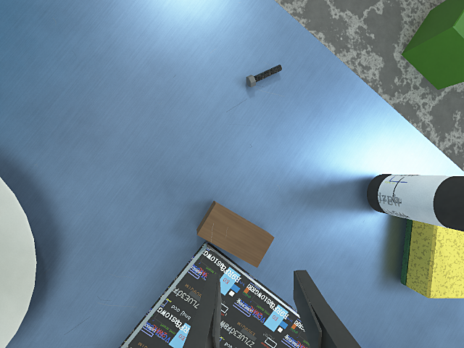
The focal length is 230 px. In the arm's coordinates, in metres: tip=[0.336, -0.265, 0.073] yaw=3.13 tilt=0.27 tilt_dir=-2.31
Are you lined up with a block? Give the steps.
Block: at (234, 234)
Going straight down, the gripper lands at: (231, 240)
Error right in the image ≈ 0.003 m
Error up in the image ≈ 0.005 m
Image right, in the arm's axes = (cos(yaw), sin(yaw)) = (cos(3.13), sin(3.13)) = (-1.000, 0.012)
Image up, in the arm's axes = (-sin(yaw), cos(yaw)) = (-0.012, -1.000)
Move = error right × image right + error up × image up = 0.003 × (-1.000, 0.012) + 0.005 × (-0.012, -1.000) = (-0.003, -0.005) m
New position = tip + move = (0.336, -0.265) + (-0.003, -0.005) = (0.333, -0.270) m
Length of the move = √((-0.003)² + (-0.005)²) = 0.006 m
Lined up (within 0.02 m)? 0.006 < 0.02, so yes
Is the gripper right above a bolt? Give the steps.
Bolt: at (262, 75)
Going straight down, the gripper lands at: (231, 240)
Error right in the image ≈ 0.039 m
Error up in the image ≈ 0.149 m
Image right, in the arm's axes = (cos(yaw), sin(yaw)) = (cos(3.13), sin(3.13)) = (-1.000, 0.012)
Image up, in the arm's axes = (-sin(yaw), cos(yaw)) = (-0.012, -1.000)
Move = error right × image right + error up × image up = 0.039 × (-1.000, 0.012) + 0.149 × (-0.012, -1.000) = (-0.041, -0.149) m
New position = tip + move = (0.336, -0.265) + (-0.041, -0.149) = (0.295, -0.414) m
Length of the move = √((-0.041)² + (-0.149)²) = 0.155 m
Lined up (within 0.02 m)? 0.155 ≥ 0.02, so no
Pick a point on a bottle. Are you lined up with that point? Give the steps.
Bottle: at (420, 198)
Going straight down, the gripper lands at: (231, 240)
Error right in the image ≈ 0.154 m
Error up in the image ≈ 0.032 m
Image right, in the arm's axes = (cos(yaw), sin(yaw)) = (cos(3.13), sin(3.13)) = (-1.000, 0.012)
Image up, in the arm's axes = (-sin(yaw), cos(yaw)) = (-0.012, -1.000)
Move = error right × image right + error up × image up = 0.154 × (-1.000, 0.012) + 0.032 × (-0.012, -1.000) = (-0.154, -0.030) m
New position = tip + move = (0.336, -0.265) + (-0.154, -0.030) = (0.182, -0.295) m
Length of the move = √((-0.154)² + (-0.030)²) = 0.157 m
Lined up (within 0.02 m)? 0.157 ≥ 0.02, so no
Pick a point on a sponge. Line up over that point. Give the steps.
Sponge: at (433, 260)
Going straight down, the gripper lands at: (231, 240)
Error right in the image ≈ 0.198 m
Error up in the image ≈ -0.037 m
Image right, in the arm's axes = (cos(yaw), sin(yaw)) = (cos(3.13), sin(3.13)) = (-1.000, 0.012)
Image up, in the arm's axes = (-sin(yaw), cos(yaw)) = (-0.012, -1.000)
Move = error right × image right + error up × image up = 0.198 × (-1.000, 0.012) + (-0.037) × (-0.012, -1.000) = (-0.198, 0.039) m
New position = tip + move = (0.336, -0.265) + (-0.198, 0.039) = (0.138, -0.226) m
Length of the move = √((-0.198)² + 0.039²) = 0.202 m
Lined up to begin with (within 0.02 m)? 0.202 ≥ 0.02, so no
